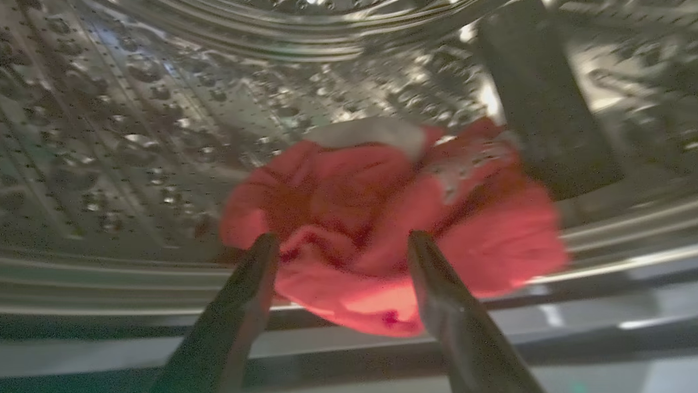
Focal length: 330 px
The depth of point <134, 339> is 15.6 cm.
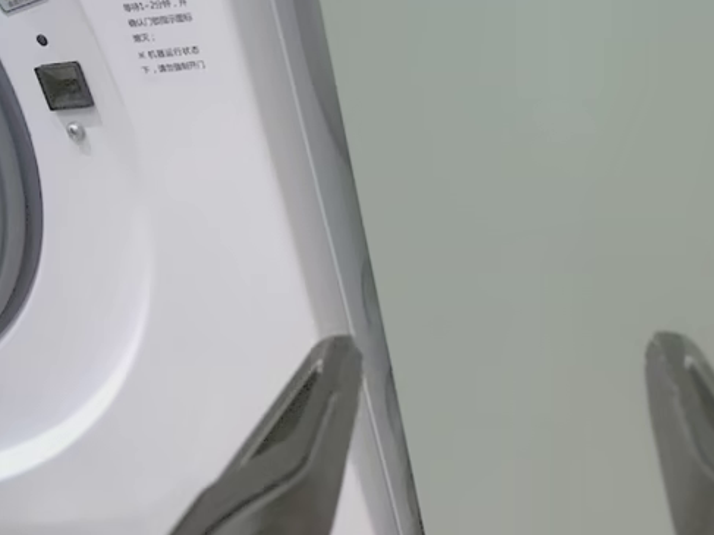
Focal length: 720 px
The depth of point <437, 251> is 40.6 cm.
